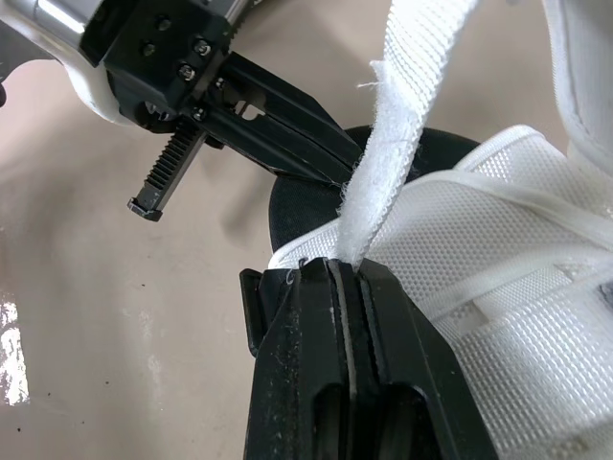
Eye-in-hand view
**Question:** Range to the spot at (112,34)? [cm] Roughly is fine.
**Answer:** 12 cm

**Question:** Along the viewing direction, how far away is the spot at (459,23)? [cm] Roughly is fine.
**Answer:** 6 cm

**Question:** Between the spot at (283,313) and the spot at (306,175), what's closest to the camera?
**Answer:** the spot at (283,313)

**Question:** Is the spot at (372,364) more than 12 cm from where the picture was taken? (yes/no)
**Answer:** no

